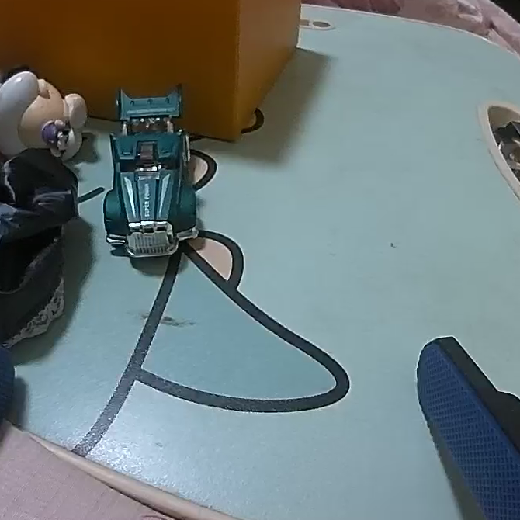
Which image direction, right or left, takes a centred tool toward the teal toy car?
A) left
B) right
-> A
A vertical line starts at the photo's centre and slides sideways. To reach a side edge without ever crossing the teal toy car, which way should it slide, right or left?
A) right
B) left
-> A
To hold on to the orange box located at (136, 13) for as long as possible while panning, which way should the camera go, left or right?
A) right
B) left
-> B
